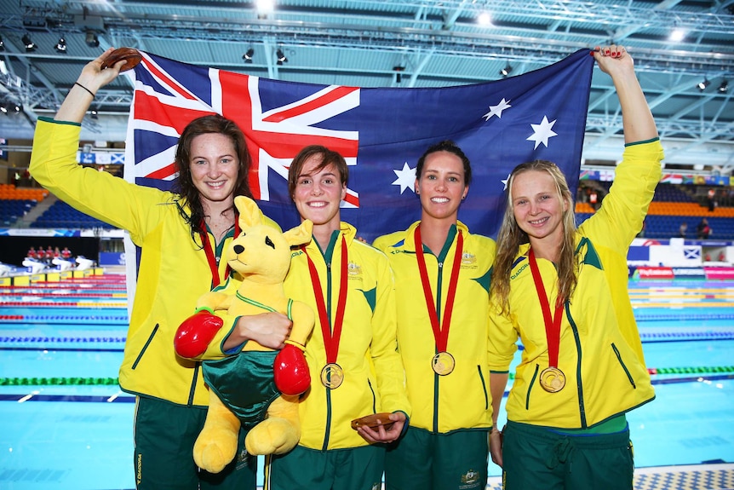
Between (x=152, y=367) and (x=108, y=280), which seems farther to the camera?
(x=108, y=280)

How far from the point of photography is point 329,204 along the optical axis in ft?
6.76

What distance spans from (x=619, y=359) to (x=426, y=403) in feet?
2.73

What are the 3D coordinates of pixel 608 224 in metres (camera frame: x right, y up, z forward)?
(1.10, 0.09, 2.21)

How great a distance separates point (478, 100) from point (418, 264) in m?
1.37

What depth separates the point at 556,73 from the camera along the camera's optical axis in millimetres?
2980

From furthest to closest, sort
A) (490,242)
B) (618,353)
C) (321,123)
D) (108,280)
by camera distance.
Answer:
1. (108,280)
2. (321,123)
3. (490,242)
4. (618,353)

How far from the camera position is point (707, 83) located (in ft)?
40.2

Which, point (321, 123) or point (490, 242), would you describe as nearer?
point (490, 242)

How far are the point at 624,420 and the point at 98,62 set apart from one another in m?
2.82

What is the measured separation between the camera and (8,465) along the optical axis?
3.57m

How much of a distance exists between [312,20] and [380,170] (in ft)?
30.6

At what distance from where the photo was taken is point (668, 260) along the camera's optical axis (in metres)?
19.0

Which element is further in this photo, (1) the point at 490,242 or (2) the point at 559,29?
(2) the point at 559,29

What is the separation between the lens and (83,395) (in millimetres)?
5148

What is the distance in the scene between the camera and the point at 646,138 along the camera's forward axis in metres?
2.15

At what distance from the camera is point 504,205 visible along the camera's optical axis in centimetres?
311

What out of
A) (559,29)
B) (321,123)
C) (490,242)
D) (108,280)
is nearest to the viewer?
(490,242)

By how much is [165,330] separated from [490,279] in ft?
4.86

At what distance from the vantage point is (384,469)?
2141 mm

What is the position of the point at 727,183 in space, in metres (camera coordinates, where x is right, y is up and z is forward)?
(17.48, 2.97, 23.41)

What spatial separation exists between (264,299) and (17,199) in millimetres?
25424

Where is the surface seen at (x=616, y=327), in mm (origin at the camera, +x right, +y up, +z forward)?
(1070, -354, 2068)
